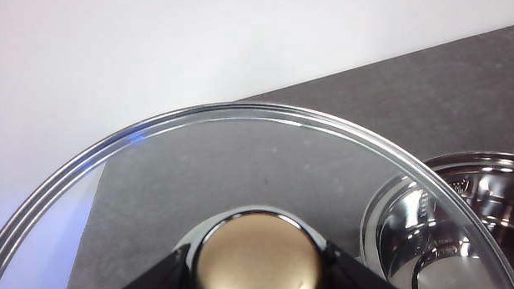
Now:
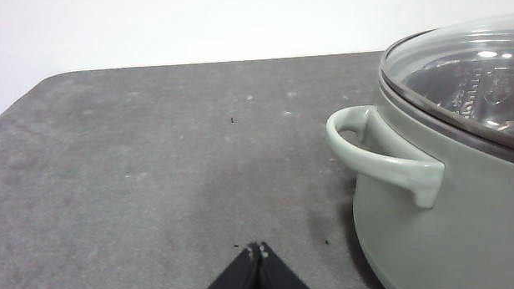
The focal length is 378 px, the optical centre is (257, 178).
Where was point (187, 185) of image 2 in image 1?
hidden
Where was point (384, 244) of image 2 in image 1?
out of view
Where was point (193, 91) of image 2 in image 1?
[228, 147]
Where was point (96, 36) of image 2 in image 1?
[138, 104]
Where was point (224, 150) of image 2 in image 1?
hidden
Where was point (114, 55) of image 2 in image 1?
hidden
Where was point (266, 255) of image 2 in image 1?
on the gripper
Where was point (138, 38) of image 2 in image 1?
[171, 98]
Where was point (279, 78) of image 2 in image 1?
hidden
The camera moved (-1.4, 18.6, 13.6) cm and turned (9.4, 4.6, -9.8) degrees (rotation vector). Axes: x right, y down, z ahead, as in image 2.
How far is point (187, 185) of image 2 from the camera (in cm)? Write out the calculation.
Same point in image 1: hidden, so can't triangulate
Estimated depth ≈ 38.2 cm
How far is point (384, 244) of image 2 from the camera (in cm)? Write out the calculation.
Same point in image 1: out of view, so can't triangulate
Estimated depth ≈ 23.5 cm
